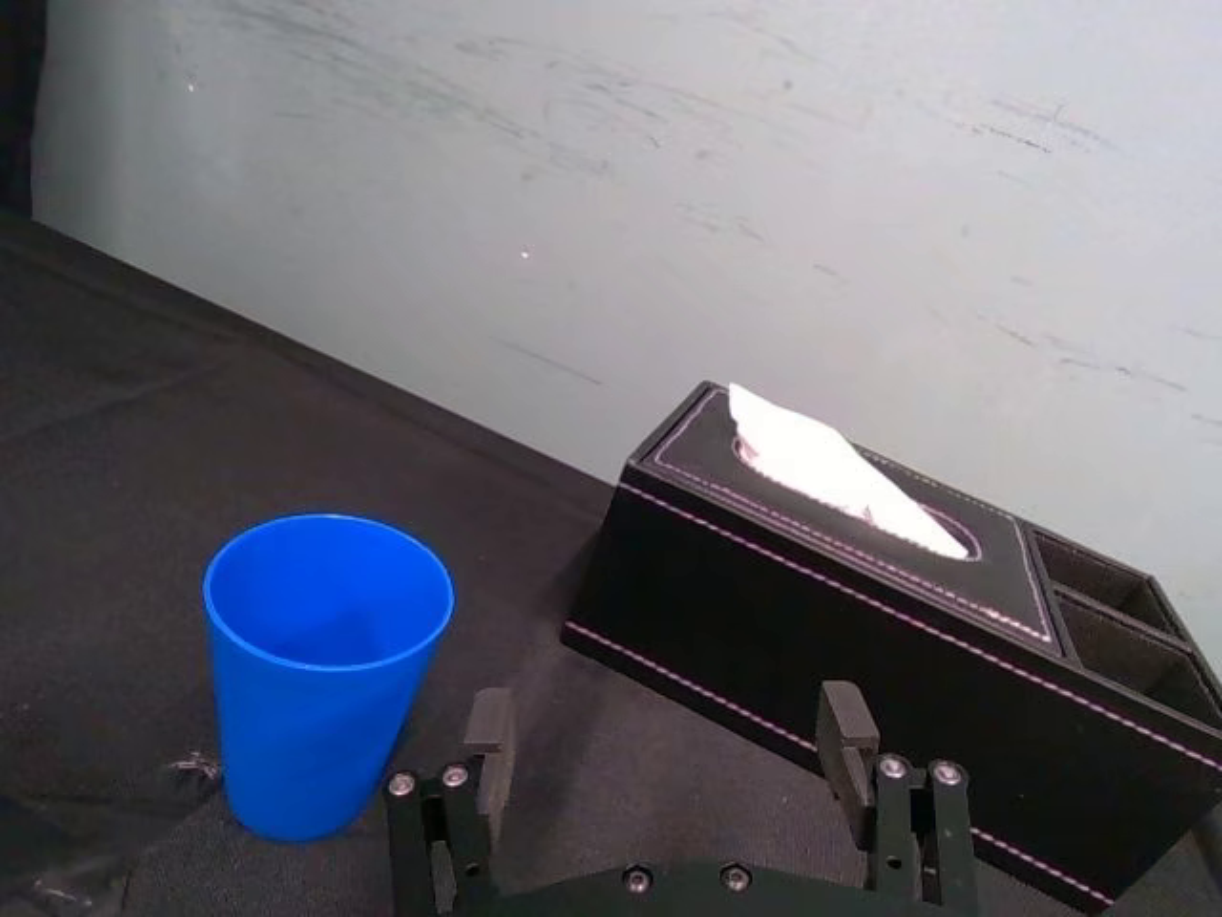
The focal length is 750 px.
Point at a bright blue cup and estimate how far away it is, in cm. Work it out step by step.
Location: (329, 606)
Opposite edges: (319, 515), (352, 817)
Size in the image = sqrt((352 - 319)^2 + (817 - 515)^2) = 304 px
Real size: about 9.2 cm
Distance = focal length * real size / size in the image = 750 * 9.2 / 304 = 22.7 cm
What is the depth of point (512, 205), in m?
0.69
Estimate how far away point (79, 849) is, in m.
0.20
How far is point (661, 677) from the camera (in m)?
0.32
